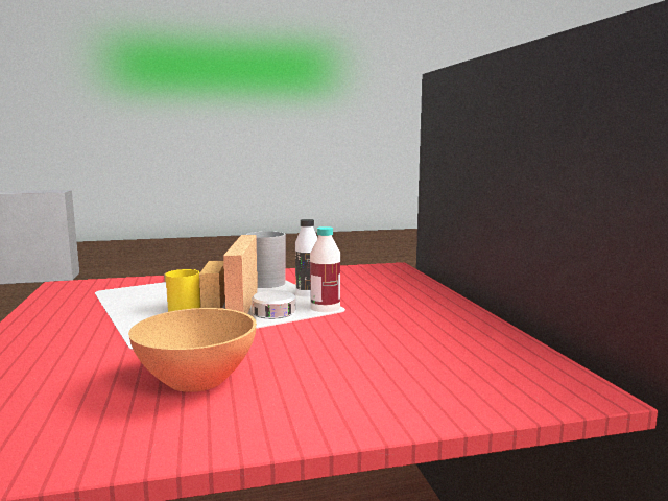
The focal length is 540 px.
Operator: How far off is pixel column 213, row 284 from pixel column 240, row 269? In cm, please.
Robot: about 9.7 cm
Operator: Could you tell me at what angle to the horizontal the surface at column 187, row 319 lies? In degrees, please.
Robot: about 75 deg
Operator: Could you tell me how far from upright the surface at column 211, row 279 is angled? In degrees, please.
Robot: about 2 deg
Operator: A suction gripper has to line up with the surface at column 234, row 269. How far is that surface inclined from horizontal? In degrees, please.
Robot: about 90 deg
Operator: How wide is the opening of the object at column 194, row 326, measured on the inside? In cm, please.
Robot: about 16.1 cm
